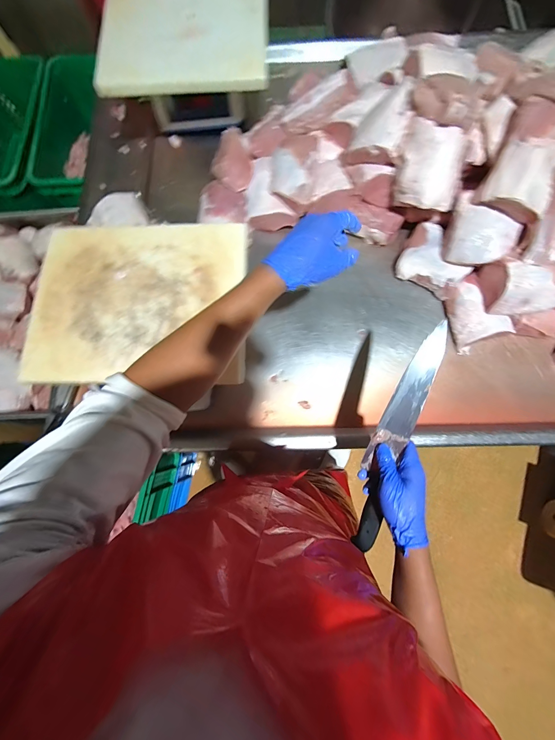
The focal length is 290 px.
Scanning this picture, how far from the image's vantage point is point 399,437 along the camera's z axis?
43.9 cm

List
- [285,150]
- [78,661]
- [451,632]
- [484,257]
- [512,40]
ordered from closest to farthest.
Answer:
[78,661], [484,257], [285,150], [512,40], [451,632]

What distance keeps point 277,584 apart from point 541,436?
676 millimetres

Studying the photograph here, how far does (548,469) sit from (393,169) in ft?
4.983

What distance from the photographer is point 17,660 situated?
0.138 metres

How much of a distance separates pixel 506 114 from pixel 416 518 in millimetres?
789

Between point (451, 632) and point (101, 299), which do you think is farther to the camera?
point (451, 632)

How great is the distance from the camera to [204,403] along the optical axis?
0.611 m

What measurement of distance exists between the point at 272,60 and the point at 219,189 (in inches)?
20.41

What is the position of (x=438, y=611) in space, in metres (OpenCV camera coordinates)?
(0.195, 0.292, 0.356)

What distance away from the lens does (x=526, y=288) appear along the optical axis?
59.4 cm

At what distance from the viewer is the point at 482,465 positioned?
1.394m

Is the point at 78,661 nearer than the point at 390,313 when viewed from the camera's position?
Yes

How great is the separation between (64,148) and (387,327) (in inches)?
51.79

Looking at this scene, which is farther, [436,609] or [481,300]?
[481,300]

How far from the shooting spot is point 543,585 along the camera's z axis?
1.299 metres

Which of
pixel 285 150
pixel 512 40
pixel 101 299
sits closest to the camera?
pixel 101 299

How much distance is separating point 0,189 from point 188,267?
91.8 centimetres

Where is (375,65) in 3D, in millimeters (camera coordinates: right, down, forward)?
(271, -847, 820)

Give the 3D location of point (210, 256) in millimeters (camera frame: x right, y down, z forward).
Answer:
(-123, -208, 540)

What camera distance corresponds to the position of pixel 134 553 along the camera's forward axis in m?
0.199

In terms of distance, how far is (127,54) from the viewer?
2.191 feet

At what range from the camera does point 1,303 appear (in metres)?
0.897
